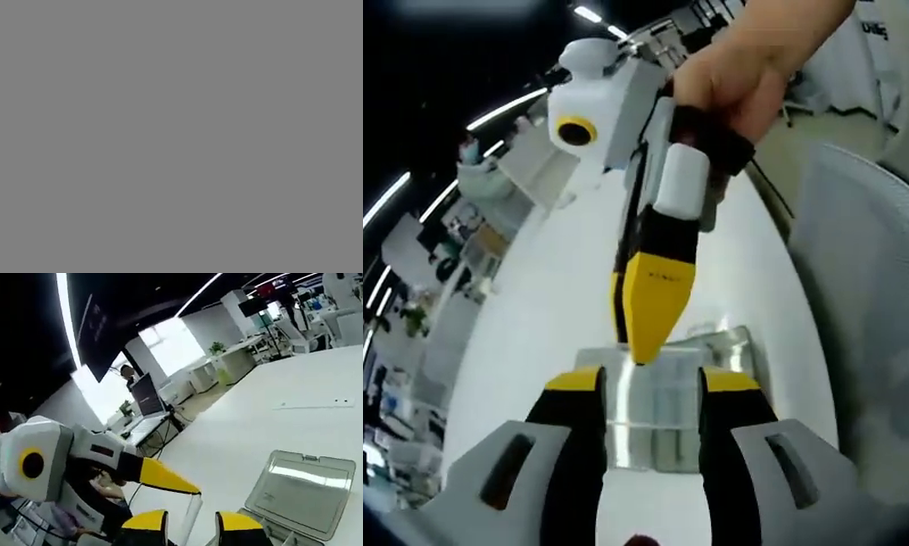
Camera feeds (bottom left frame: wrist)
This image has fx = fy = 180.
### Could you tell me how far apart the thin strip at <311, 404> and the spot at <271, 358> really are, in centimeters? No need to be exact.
Best guess: 376 cm.

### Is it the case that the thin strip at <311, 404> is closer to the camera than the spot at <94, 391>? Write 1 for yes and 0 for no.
1

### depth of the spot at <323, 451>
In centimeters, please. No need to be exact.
Looks like 28 cm.

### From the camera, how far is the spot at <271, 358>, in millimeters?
The camera is 3613 mm from the spot at <271, 358>.

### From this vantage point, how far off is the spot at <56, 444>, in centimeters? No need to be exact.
It's roughly 13 cm from the lens.

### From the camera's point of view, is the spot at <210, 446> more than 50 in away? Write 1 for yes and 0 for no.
0

